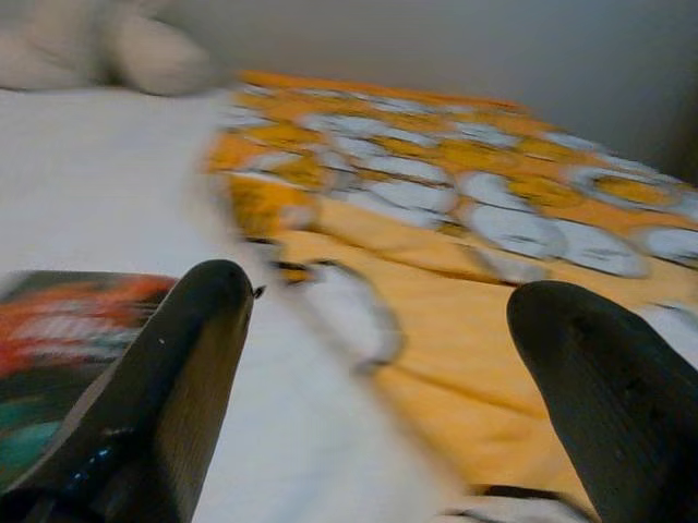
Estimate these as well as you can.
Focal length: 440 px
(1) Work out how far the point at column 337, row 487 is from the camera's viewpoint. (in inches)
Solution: Approximately 9.3 in
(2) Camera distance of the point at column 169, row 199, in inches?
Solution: Approximately 20.4 in
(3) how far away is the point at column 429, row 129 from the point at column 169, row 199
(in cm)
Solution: Approximately 54.6 cm
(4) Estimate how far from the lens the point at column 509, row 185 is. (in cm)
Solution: Approximately 64.4 cm
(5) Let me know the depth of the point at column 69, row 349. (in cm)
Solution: Approximately 29.4 cm
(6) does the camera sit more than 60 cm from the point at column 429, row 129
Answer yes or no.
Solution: Yes
